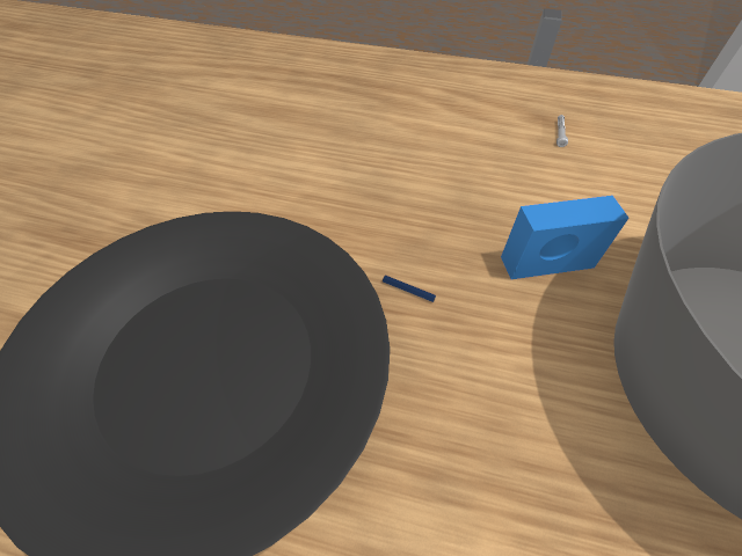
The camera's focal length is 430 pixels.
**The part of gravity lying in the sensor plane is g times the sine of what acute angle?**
36°.

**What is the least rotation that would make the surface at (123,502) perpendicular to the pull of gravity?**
21°.

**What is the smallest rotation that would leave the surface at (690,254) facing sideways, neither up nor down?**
15°.

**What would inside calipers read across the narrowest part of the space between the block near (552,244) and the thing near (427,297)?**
5.6 cm.

